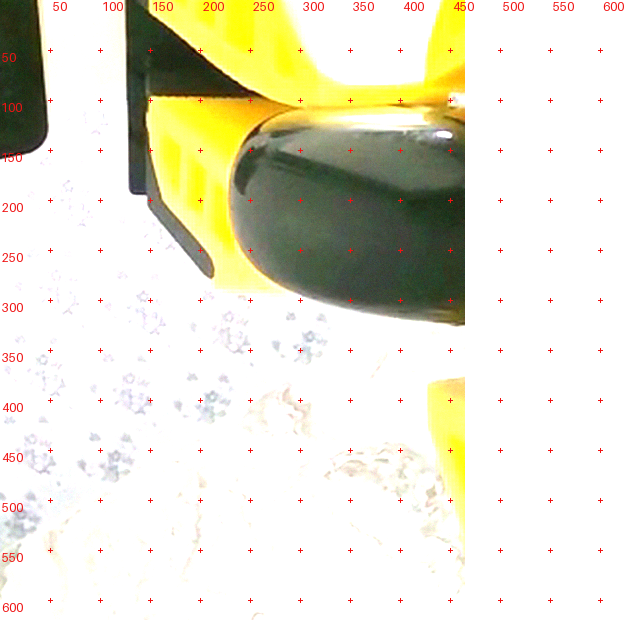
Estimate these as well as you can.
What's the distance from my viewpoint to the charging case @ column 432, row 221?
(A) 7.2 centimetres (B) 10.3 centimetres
(A)
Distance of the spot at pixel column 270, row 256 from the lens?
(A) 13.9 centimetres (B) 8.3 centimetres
(B)
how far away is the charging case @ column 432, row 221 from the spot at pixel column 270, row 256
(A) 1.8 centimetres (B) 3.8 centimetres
(A)
